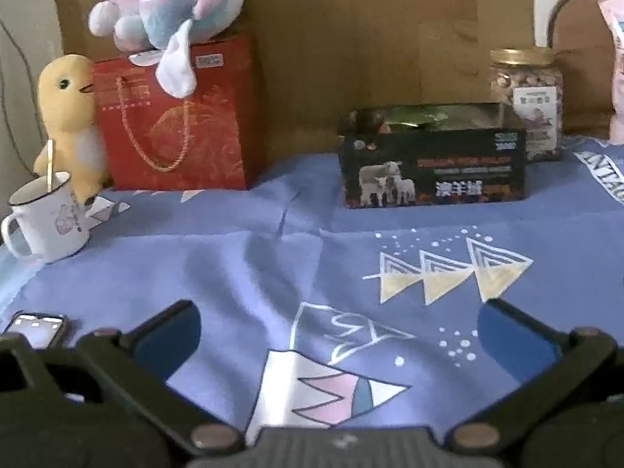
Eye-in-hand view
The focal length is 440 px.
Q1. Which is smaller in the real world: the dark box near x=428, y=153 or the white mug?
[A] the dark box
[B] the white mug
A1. B

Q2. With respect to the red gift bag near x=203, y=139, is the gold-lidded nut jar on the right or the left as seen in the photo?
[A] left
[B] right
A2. B

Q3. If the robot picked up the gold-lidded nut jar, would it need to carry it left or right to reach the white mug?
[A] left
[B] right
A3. A

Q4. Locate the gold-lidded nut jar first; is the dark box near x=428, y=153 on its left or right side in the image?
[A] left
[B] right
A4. A

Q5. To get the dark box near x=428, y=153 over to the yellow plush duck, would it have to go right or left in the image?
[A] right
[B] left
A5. B

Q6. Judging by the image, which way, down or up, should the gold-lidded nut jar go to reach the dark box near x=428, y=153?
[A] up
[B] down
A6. B

